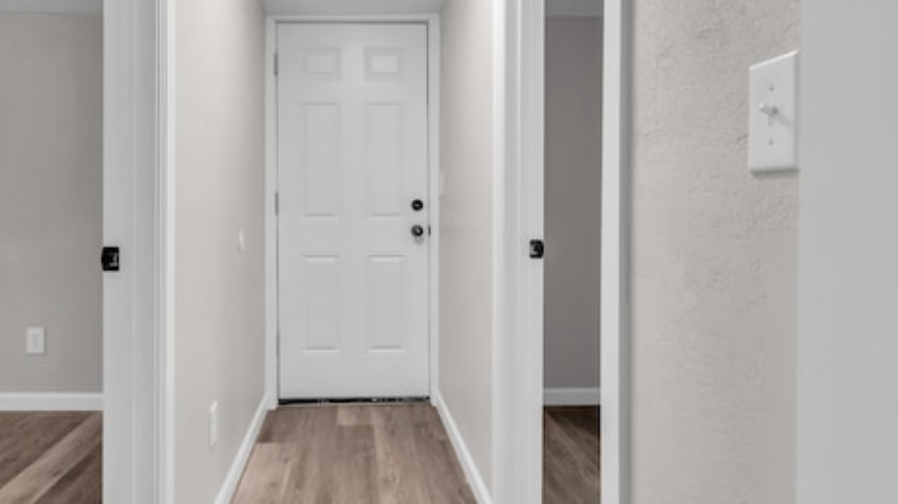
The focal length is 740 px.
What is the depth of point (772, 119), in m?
0.77
